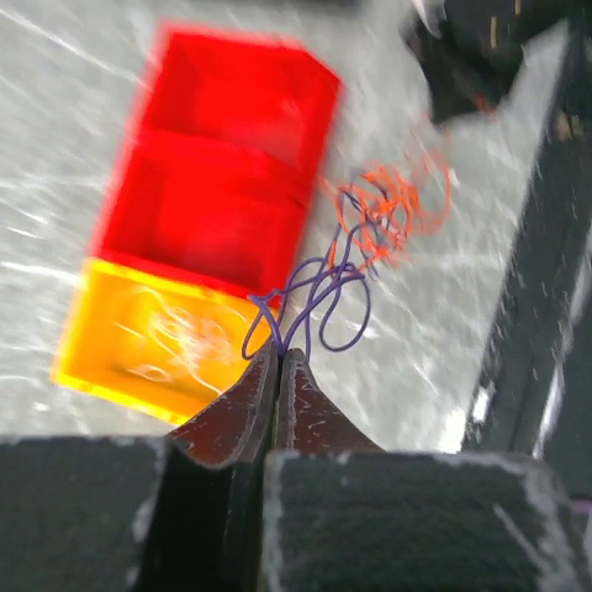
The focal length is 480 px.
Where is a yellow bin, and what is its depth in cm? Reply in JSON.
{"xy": [151, 344], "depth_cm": 51.0}
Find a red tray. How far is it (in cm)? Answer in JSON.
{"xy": [209, 204], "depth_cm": 52.1}
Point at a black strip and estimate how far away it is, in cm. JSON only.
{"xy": [572, 169], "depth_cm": 46.9}
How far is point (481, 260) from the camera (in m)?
0.474
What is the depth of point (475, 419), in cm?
45.6
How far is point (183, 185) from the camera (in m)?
0.525
